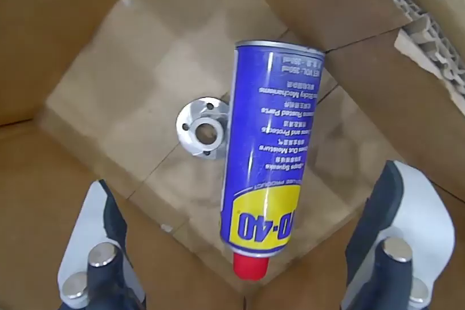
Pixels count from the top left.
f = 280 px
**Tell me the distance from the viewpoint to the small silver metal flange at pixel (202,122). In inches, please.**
9.3 in

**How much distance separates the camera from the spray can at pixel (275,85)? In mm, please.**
184 mm

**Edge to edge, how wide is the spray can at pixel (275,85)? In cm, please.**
6.0 cm

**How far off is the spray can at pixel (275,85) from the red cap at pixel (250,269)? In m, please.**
0.156 m

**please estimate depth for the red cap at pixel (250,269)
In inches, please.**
9.4 in

